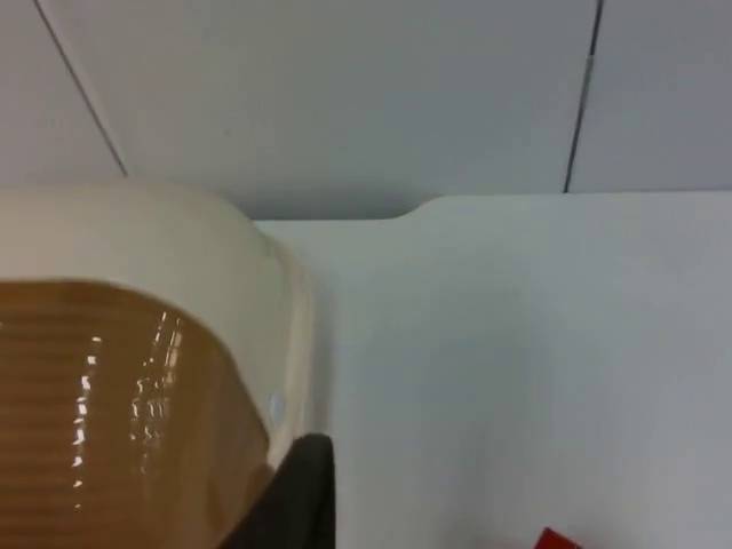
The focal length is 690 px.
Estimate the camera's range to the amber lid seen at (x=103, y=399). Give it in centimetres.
30
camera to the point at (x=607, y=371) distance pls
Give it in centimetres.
52
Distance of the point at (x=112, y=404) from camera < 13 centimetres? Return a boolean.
False
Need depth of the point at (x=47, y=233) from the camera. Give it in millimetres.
307
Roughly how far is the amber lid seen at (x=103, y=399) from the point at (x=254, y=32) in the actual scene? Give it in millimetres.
329
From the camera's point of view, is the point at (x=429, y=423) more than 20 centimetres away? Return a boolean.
True
